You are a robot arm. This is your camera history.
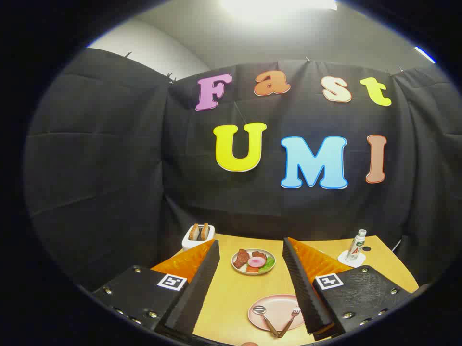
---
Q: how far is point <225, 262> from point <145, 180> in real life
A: Approximately 71.0 cm.
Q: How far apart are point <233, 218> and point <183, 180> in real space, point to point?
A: Approximately 41.2 cm.
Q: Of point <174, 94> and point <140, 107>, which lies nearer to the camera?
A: Point <140, 107>.
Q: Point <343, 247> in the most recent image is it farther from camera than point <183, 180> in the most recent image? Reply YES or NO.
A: NO.
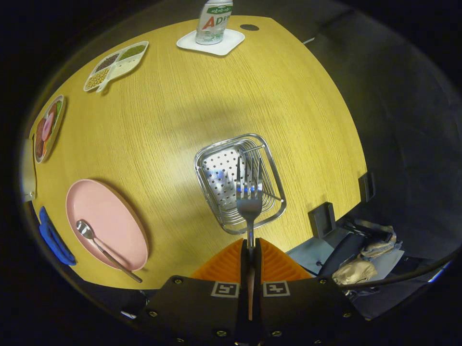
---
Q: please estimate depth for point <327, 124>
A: Approximately 28.7 cm.
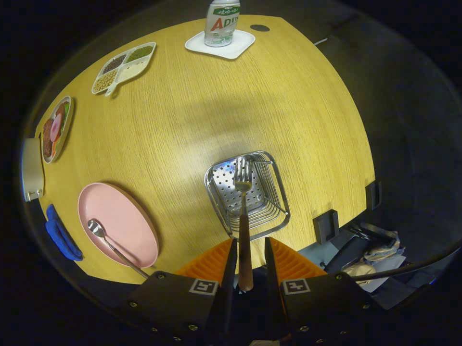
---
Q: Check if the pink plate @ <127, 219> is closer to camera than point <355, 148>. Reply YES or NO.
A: YES.
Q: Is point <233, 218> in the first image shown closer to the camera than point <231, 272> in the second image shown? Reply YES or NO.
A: NO.
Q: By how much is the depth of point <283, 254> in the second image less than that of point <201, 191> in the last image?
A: 15.8 cm.
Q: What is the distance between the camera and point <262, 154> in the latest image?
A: Approximately 26.2 cm.
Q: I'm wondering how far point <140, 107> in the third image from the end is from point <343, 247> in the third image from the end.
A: Approximately 154.8 cm.
